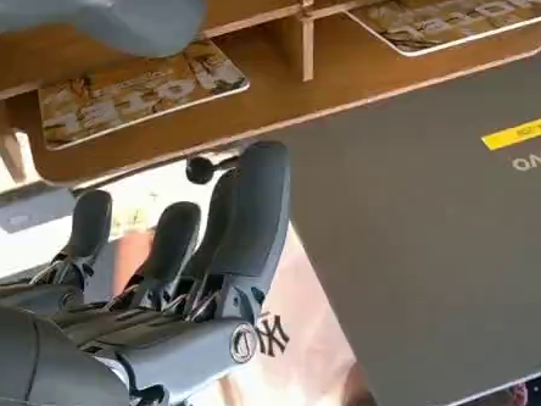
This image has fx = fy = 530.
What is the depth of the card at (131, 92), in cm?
16.1
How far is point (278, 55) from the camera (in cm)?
19.8
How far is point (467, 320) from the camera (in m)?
0.285
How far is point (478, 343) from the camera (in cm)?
27.6
